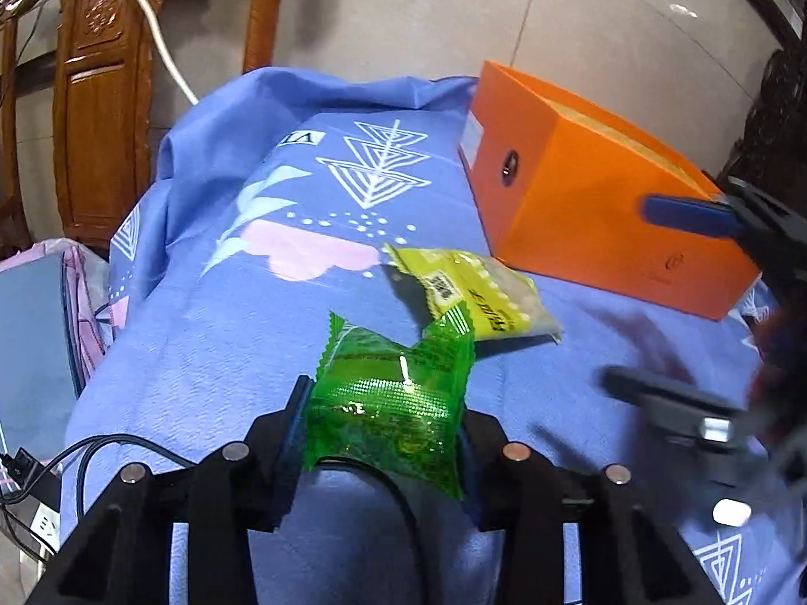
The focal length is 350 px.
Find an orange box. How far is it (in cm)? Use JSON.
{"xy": [559, 173], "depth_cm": 18.1}
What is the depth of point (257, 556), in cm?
10.1
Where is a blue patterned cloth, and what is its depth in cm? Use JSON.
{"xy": [289, 176], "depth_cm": 28.0}
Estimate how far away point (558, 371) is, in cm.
18.6
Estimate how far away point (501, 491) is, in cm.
6.7
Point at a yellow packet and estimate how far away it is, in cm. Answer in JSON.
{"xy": [502, 300], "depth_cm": 17.9}
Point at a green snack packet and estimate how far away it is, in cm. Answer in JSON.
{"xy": [384, 403], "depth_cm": 9.0}
